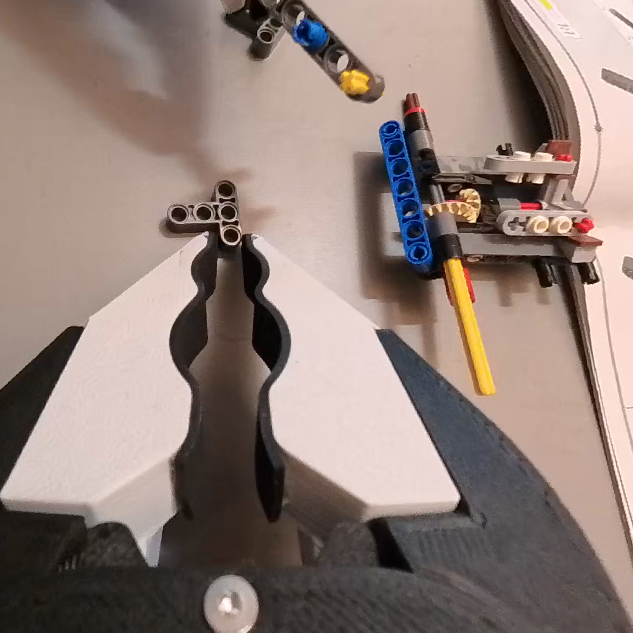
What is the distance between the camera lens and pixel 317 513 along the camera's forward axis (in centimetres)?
7.3

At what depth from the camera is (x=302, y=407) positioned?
8.0 centimetres

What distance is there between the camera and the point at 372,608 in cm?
5.4

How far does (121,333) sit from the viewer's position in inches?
3.43

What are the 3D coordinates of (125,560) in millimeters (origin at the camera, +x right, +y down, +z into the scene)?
(-24, 29, 55)

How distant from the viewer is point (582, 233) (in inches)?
6.72

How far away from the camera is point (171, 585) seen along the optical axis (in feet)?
0.169

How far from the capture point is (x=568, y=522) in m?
0.072

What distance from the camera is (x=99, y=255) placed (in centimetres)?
13.6

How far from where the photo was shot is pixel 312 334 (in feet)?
0.312
